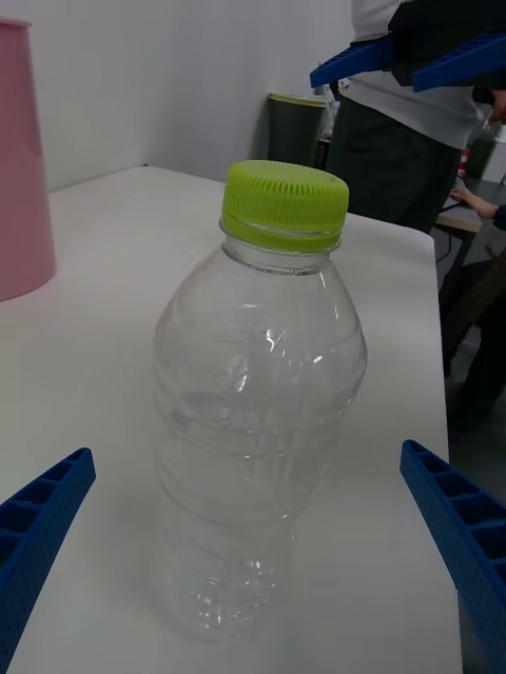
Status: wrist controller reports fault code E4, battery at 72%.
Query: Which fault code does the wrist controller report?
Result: The wrist controller reports fault code E4.
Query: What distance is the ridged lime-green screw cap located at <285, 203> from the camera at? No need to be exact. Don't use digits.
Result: Ninety-four millimetres.
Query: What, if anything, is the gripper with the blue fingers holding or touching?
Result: The gripper isn't holding or touching anything.
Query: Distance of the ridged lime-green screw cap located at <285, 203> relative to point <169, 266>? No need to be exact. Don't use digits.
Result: Four hundred twenty-one millimetres.
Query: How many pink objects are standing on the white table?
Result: Just one
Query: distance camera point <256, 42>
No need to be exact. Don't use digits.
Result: One thousand two hundred three millimetres.
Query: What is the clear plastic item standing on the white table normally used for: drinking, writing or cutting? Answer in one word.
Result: Drinking
